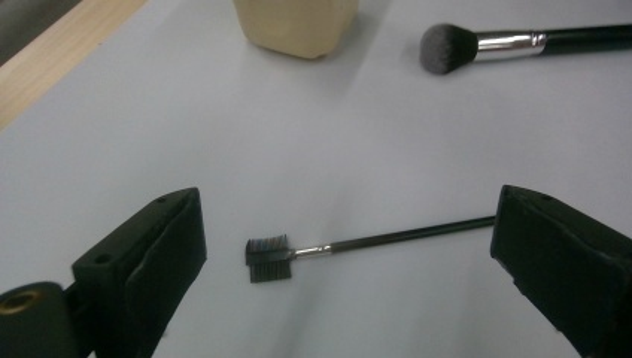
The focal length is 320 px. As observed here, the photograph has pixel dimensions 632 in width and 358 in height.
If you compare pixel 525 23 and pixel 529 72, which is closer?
pixel 529 72

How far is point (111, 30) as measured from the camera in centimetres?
31.6

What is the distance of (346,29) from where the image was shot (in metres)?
0.27

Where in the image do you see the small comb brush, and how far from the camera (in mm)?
(270, 257), 186 mm

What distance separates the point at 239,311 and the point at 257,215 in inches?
2.19

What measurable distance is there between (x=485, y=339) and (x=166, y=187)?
0.678 ft

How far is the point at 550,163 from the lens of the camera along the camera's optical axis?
0.20m

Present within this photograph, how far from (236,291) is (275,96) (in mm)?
140

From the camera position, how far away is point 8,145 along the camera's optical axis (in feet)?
0.78

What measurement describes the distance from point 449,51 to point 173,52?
0.22 metres

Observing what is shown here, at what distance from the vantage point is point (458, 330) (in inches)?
6.51

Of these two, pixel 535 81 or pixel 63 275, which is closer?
pixel 63 275

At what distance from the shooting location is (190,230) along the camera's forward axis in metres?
0.08

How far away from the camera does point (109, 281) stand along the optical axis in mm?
58

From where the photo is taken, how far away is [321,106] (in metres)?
0.24

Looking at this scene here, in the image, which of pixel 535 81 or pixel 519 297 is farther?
pixel 535 81

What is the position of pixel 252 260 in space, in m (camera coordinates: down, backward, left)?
(0.046, -0.185, 0.037)

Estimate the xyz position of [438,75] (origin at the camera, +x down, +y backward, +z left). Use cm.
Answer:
(-7.8, -24.2, -9.2)
